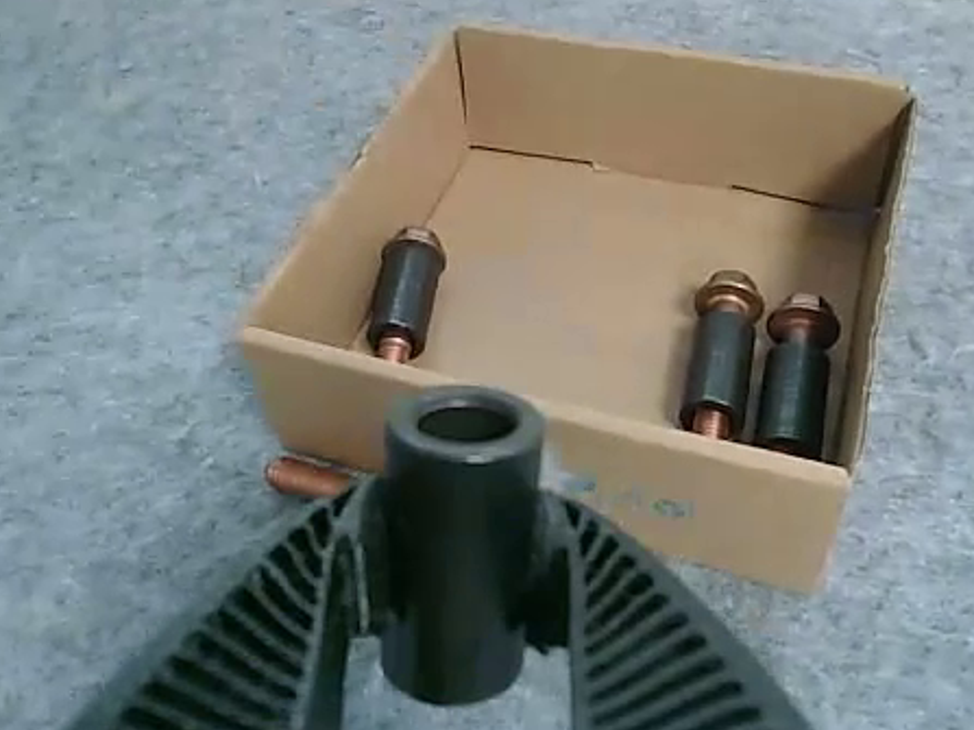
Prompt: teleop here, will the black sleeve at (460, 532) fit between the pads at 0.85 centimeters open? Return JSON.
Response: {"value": false}

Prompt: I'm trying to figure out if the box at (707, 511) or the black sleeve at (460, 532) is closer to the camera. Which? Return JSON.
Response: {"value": "black sleeve"}

